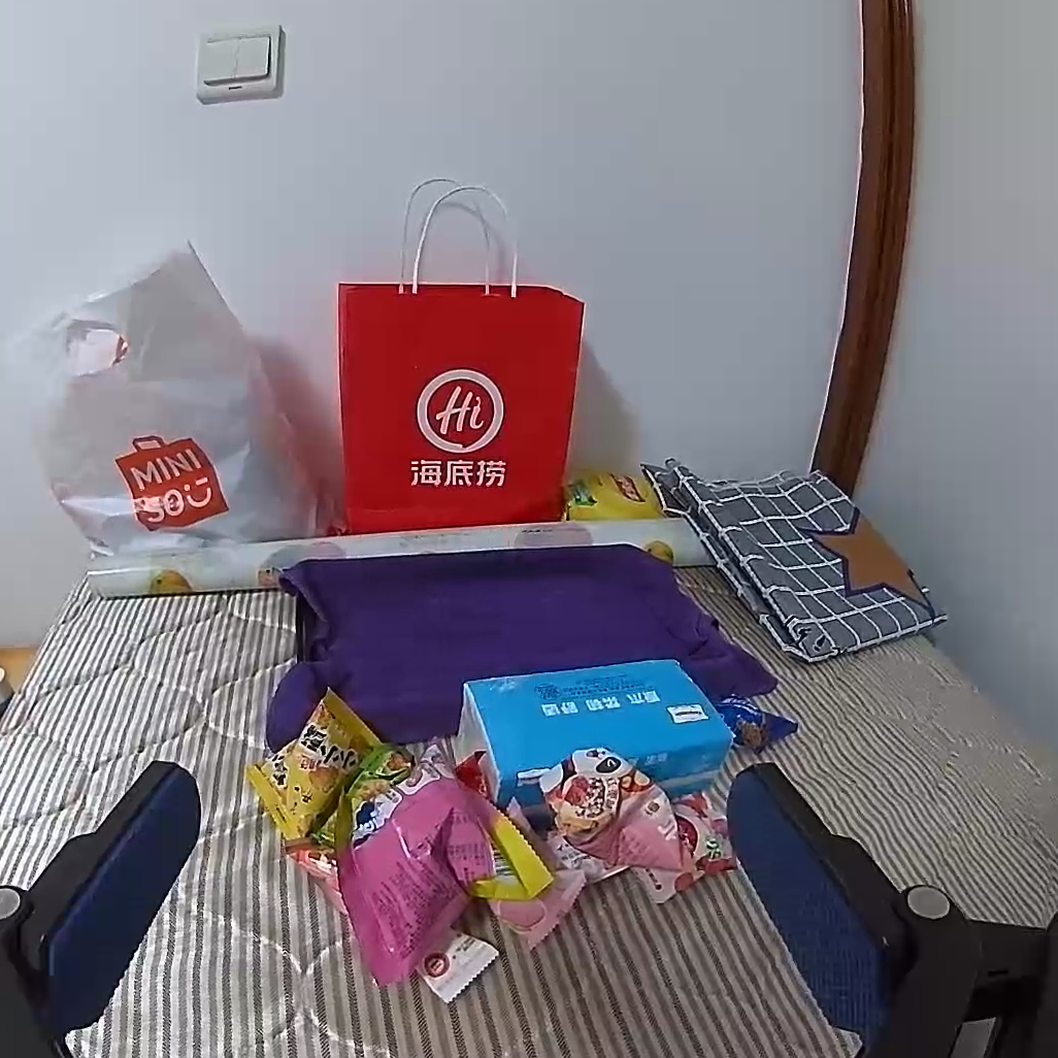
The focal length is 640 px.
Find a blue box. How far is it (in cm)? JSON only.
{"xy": [651, 715], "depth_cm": 37.3}
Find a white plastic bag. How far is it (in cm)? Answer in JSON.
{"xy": [164, 439], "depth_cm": 51.0}
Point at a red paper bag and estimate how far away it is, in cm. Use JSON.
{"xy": [456, 379], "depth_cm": 58.3}
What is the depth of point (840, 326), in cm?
72.2
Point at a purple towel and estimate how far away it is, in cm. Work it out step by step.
Location: (393, 631)
Endpoints: (302, 654), (721, 633)
Span in the image = √((721 − 302)² + (654 − 633)²) = 420 px
Real span ≈ 34.0 cm
Distance from the camera = focal length × real span ÷ span in the image = 640 × 34.0 ÷ 420 = 51.8 cm
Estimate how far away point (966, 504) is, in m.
0.589
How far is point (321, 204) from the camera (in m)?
0.552
